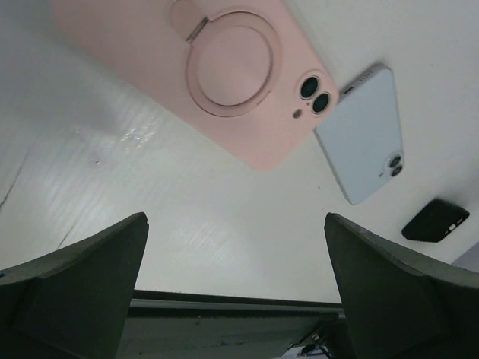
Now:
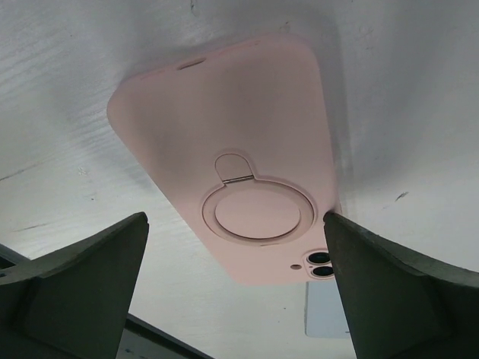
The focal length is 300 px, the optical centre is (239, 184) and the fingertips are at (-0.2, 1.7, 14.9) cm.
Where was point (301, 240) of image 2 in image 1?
[284, 74]
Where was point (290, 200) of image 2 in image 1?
[249, 28]
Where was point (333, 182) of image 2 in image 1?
out of view
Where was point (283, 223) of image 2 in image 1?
[259, 61]
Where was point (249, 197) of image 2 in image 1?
[217, 47]
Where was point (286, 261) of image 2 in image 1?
[286, 111]
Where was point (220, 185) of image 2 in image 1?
[188, 48]
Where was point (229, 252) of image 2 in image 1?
[234, 132]
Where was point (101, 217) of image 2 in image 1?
[115, 179]
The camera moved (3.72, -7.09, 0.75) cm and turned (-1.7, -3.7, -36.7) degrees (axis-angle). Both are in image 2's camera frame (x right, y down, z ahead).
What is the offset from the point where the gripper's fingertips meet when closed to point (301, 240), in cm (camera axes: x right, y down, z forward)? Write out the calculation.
Same point in image 1: (284, 74)
Lens distortion: small
Corrected for the turn = (284, 74) rotated by (1.7, 3.7, 36.7) degrees = (365, 119)
Parallax in y = 119 − 240 = -121 px
Pixels from centre = 119 − 184 = -65 px
Depth = (focal length × move down − pixels from centre × move ahead) / parallax = (300 × (-7.09) − (-65) × 0.75) / (-121) = (-2127 − (-48.75)) / (-121) = -2078.25 / (-121) = 17.2 cm
Right of the camera = (x − centre x) × depth / focal length = (301 − 239) × 17.2 / 300 = 3.6 cm
Down from the camera = (y − centre y) × depth / focal length = (240 − 184) × 17.2 / 300 = 3.2 cm
From the fingertips = (right, down, depth) − fingertips = (3.6, 3.2, 17.2) − (-0.2, 1.7, 14.9) = (3.8, 1.5, 2.3) cm
Would the fingertips close on that exact spot? no
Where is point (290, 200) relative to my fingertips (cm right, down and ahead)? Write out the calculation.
Same point in image 1: (249, 28)
Lens distortion: small
Corrected for the turn = (249, 28) rotated by (1.7, 3.7, 36.7) degrees = (364, 59)
Parallax in y = 59 − 200 = -141 px
Pixels from centre = 59 − 184 = -125 px
Depth = (focal length × move down − pixels from centre × move ahead) / parallax = (300 × (-7.09) − (-125) × 0.75) / (-141) = (-2127 − (-93.75)) / (-141) = -2033.25 / (-141) = 14.4 cm
Right of the camera = (x − centre x) × depth / focal length = (290 − 239) × 14.4 / 300 = 2.4 cm
Down from the camera = (y − centre y) × depth / focal length = (200 − 184) × 14.4 / 300 = 0.8 cm
From the fingertips = (right, down, depth) − fingertips = (2.4, 0.8, 14.4) − (-0.2, 1.7, 14.9) = (2.6, -0.9, -0.5) cm
Would the fingertips close on that exact spot? maybe
